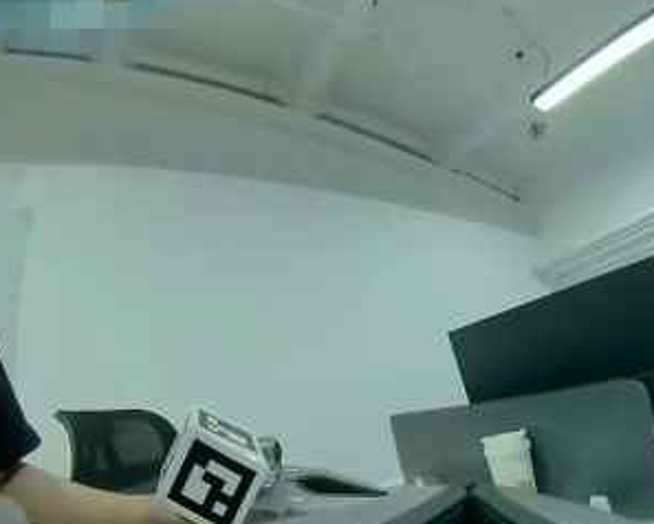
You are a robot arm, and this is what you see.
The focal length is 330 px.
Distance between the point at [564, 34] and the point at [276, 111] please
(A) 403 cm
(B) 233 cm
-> B
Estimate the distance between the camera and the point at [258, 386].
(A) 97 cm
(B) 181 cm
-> B
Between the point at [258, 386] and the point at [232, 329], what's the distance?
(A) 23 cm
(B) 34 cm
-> B
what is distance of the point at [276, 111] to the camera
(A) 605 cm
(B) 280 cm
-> B
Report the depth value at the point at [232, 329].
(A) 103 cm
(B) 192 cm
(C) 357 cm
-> B
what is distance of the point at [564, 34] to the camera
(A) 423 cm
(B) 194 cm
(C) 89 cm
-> B
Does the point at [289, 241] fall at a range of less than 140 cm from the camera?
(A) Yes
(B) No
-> B
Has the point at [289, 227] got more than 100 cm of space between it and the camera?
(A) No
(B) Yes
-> B
